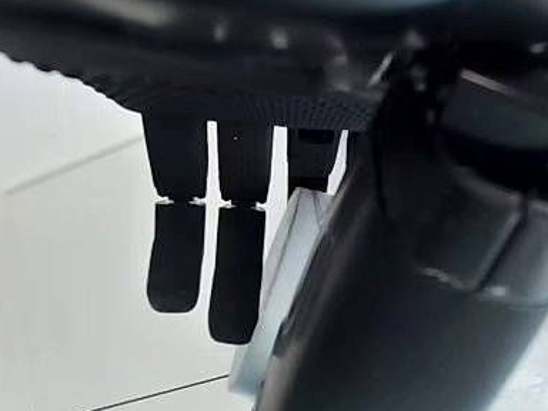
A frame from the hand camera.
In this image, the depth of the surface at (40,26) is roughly 83 mm.
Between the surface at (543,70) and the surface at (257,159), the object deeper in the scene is the surface at (257,159).
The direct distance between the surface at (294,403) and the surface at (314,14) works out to 64 mm.
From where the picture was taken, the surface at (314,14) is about 72 mm away.
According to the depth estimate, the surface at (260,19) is 74 mm from the camera.
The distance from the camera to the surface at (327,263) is 65 mm.
